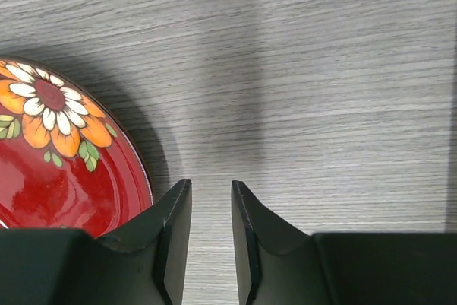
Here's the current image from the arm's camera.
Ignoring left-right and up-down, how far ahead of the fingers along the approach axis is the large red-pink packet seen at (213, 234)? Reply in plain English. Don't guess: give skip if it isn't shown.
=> skip
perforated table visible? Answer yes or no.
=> No
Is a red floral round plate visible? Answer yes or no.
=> Yes
